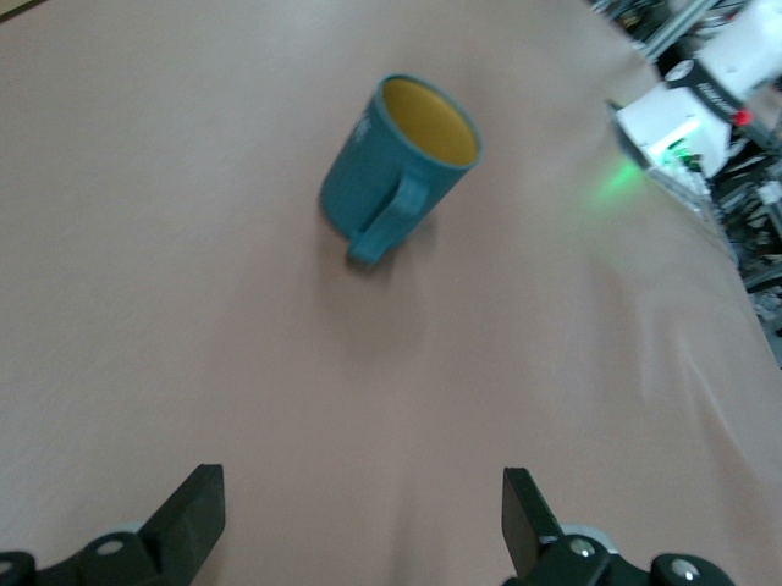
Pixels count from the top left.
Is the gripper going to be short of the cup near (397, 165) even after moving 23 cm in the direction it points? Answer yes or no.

No.

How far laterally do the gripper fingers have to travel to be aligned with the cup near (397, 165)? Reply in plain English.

Around 1.2 cm right.

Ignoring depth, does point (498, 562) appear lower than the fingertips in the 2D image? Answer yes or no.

Yes.

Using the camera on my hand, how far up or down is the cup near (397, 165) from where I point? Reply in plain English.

Jog 13.1 cm up.

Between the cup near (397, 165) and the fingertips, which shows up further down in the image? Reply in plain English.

In the image, the fingertips appear further down.

